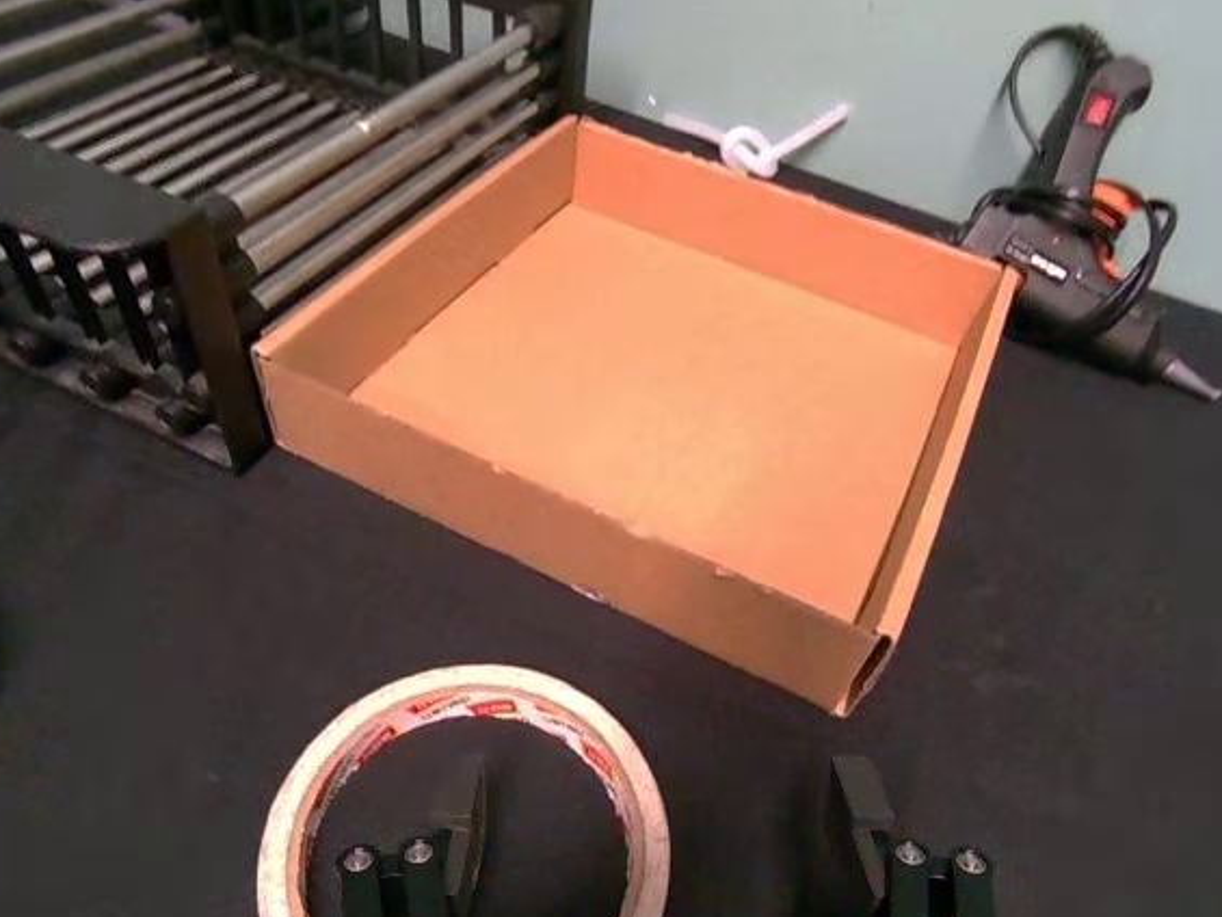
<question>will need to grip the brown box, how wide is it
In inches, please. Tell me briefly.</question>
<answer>Around 7.9 inches, I'd say.</answer>
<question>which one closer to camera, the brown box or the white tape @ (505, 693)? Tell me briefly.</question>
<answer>The white tape is nearer the lens.</answer>
